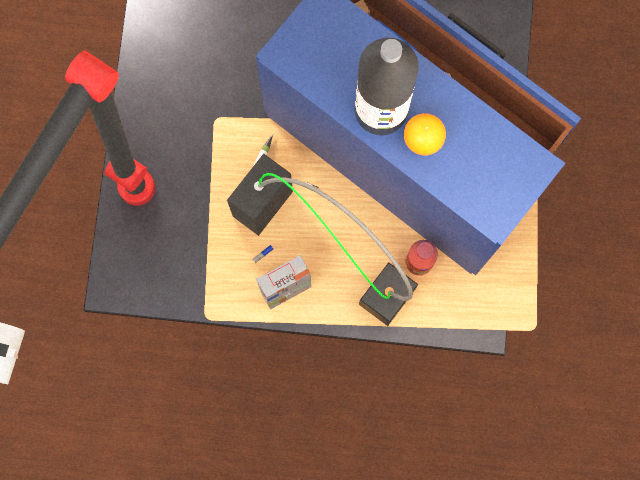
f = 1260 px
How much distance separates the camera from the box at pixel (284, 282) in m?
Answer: 2.19m.
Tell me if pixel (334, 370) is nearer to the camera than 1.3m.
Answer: No.
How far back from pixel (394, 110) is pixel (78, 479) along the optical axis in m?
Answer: 1.20m.
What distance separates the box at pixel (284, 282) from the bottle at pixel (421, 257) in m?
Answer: 0.25m.
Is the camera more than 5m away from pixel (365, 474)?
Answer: No.
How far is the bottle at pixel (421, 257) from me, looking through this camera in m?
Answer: 2.25m.
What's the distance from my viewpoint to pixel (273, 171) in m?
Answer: 2.25m.
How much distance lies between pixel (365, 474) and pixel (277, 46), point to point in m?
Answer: 1.39m.
